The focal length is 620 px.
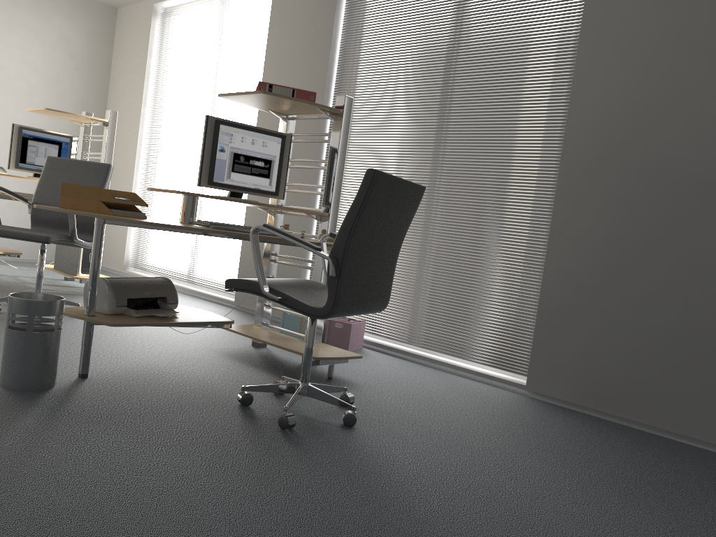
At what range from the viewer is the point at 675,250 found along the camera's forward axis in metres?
3.13

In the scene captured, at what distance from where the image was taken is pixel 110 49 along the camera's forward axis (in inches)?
281

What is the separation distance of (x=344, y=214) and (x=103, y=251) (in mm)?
3664

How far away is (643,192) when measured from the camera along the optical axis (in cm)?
324

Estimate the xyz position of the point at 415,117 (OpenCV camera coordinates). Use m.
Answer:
(0.40, -1.06, 4.33)

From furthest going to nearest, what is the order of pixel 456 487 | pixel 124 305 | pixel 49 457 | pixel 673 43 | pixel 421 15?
pixel 421 15, pixel 673 43, pixel 124 305, pixel 456 487, pixel 49 457

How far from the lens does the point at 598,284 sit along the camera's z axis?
3369mm

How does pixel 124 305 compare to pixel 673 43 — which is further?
pixel 673 43

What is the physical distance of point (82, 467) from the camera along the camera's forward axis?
185 cm

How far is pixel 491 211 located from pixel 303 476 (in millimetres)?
2396

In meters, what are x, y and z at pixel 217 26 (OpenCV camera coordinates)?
(-1.35, -2.33, 5.96)

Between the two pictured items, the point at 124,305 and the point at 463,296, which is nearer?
the point at 124,305

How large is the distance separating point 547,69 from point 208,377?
103 inches

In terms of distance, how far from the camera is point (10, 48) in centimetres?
639

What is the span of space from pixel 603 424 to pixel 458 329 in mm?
1110

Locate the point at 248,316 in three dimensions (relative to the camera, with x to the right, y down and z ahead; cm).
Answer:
(-90, 39, 511)

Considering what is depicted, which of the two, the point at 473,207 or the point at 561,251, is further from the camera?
the point at 473,207

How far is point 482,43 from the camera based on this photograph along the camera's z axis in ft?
13.1

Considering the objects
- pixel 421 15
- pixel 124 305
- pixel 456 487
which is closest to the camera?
pixel 456 487

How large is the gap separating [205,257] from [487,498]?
4.58 m

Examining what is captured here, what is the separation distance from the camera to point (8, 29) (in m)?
6.35

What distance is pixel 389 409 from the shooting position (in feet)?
9.57

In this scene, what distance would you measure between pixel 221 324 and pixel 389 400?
0.92m
